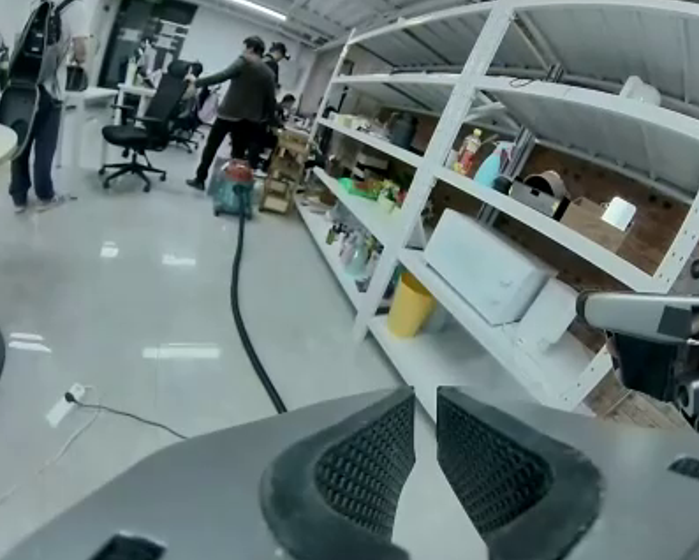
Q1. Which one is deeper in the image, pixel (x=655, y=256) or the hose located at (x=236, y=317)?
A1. The hose located at (x=236, y=317), I'd say.

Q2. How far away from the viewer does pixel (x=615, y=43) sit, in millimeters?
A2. It's roughly 489 mm from the lens.

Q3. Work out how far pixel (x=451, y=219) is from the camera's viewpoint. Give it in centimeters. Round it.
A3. Its depth is about 101 cm.

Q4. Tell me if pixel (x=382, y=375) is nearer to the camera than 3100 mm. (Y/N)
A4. Y

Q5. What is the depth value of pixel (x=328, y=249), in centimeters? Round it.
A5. Maybe 206 cm.

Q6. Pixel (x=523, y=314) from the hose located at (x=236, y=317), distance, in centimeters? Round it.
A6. 134 cm or so.

